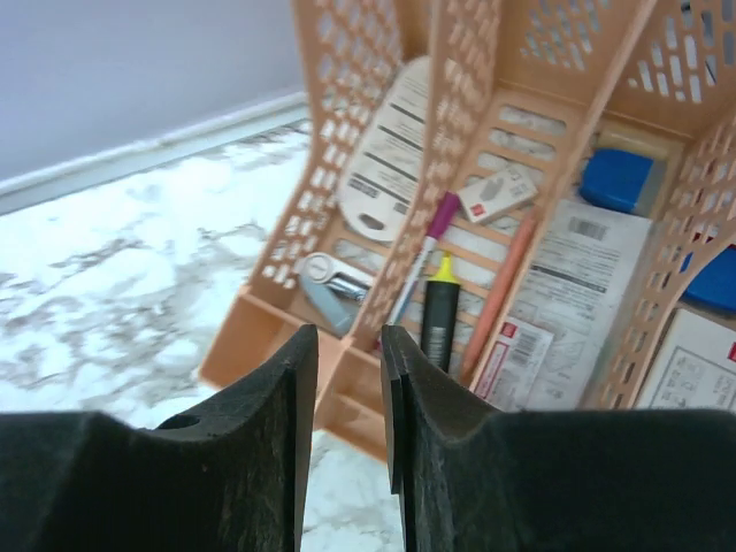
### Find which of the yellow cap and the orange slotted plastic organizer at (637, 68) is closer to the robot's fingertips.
the yellow cap

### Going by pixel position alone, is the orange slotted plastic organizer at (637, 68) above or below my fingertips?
above

